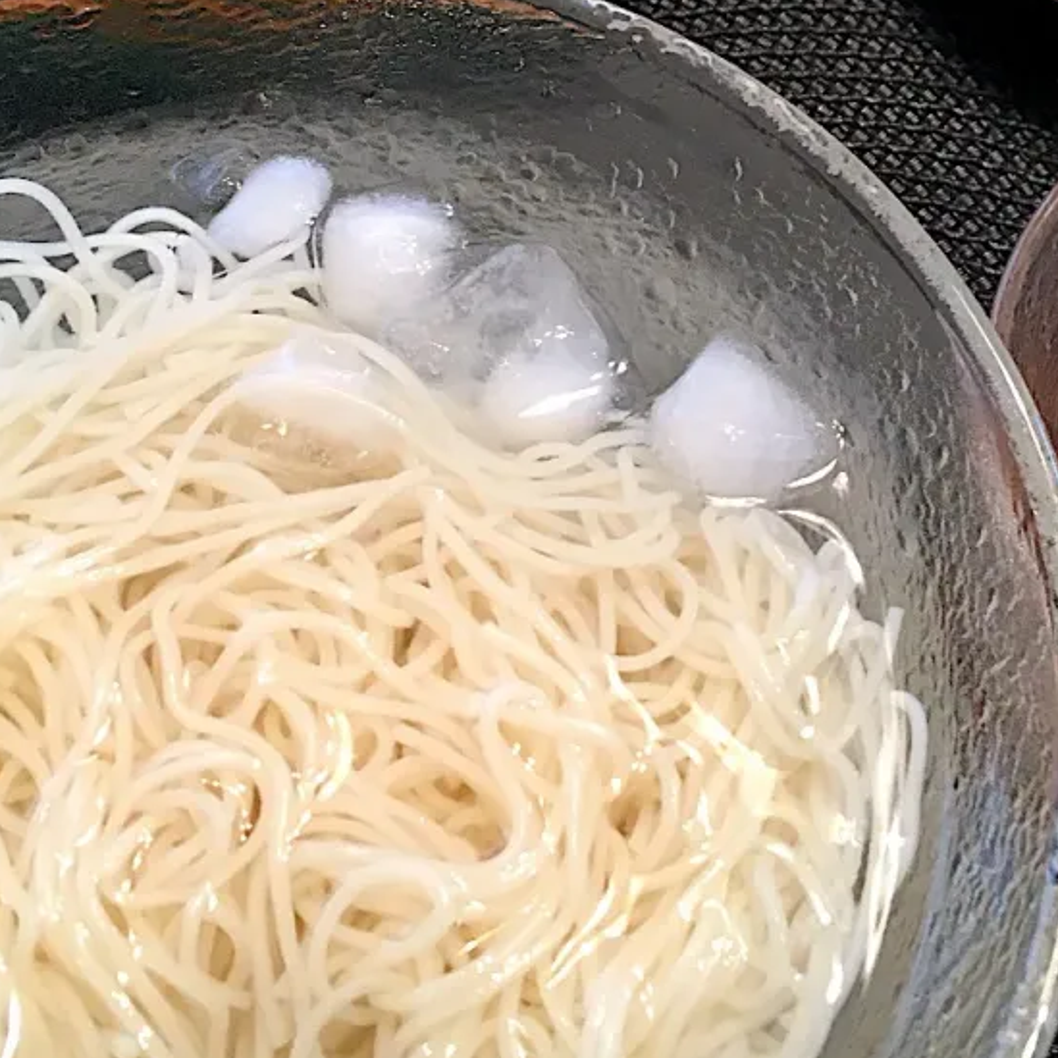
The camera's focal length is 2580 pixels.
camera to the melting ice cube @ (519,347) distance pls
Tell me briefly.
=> Looks like 13.4 inches.
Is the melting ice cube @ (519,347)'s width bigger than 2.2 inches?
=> no
